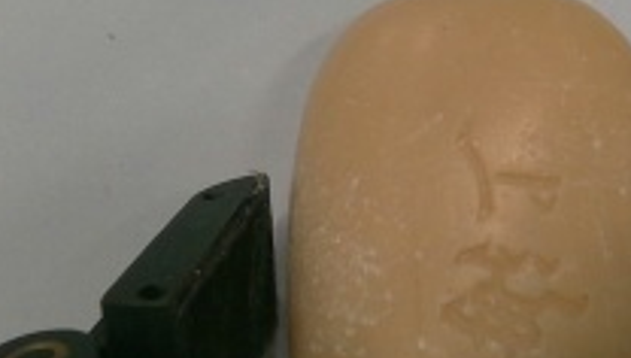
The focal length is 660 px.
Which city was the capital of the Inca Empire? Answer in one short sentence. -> The capital of the Inca Empire was Cusco.
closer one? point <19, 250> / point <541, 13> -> point <541, 13>
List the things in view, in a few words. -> Bar of soap, gripper finger, pale surface
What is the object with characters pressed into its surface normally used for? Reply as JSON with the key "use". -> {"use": "washing"}
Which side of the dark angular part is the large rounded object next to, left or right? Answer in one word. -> Right
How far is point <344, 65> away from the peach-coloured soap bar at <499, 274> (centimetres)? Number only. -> 3.5
